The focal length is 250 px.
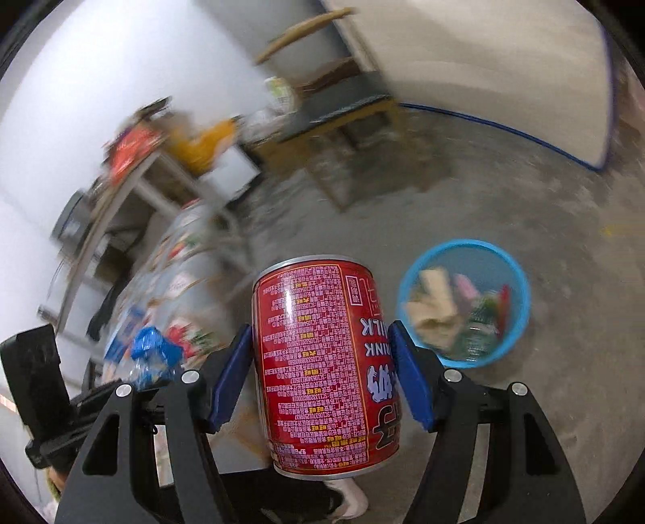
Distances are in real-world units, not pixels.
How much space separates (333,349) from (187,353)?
29.8 centimetres

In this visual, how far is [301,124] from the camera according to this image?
704 millimetres

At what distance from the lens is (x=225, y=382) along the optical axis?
2.99 inches

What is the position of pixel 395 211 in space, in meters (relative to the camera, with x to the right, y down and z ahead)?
(0.276, -0.198, 0.859)

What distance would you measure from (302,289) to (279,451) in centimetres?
6.7

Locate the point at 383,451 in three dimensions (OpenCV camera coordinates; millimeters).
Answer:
(25, 72, 74)

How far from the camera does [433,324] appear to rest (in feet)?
1.431

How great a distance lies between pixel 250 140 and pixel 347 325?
1555 millimetres

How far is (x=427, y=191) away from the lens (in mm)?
822

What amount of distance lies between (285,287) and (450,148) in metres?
1.079

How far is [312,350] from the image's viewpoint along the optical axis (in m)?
0.087

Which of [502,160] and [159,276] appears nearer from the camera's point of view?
[159,276]

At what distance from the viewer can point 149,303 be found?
48.3cm

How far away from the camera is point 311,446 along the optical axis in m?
0.071

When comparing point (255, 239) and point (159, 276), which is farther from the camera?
point (255, 239)

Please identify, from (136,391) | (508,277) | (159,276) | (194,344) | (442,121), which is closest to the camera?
(136,391)

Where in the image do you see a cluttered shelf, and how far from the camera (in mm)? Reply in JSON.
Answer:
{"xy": [132, 177], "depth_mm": 667}

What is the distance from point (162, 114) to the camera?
1366 mm
